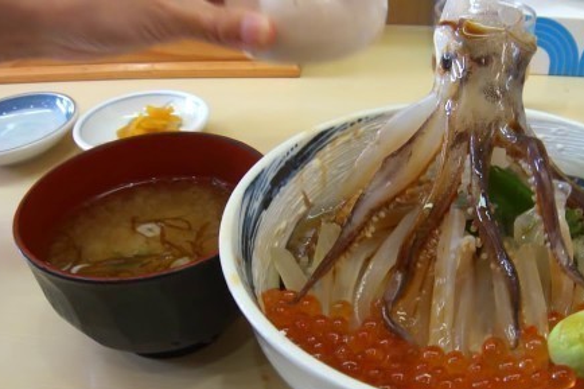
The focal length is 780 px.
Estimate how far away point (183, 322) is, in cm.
33.2
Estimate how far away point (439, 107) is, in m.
0.336
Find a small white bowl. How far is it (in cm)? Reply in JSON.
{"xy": [131, 108], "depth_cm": 53.8}
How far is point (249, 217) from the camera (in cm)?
33.1
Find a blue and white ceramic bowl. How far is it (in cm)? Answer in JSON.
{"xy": [11, 128], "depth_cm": 52.0}
